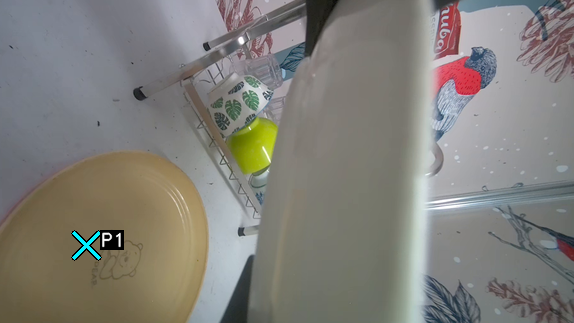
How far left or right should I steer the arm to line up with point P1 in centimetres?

left 16.8 centimetres

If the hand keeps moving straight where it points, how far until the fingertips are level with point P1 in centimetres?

approx. 7.3 centimetres

